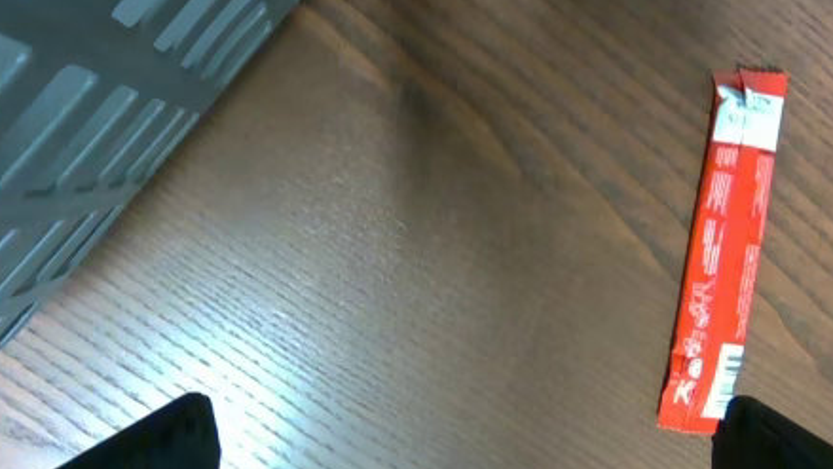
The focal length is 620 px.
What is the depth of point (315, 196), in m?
0.24
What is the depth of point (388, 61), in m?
0.25
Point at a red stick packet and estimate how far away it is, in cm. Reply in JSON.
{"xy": [750, 90], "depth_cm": 26.3}
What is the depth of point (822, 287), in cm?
27.5
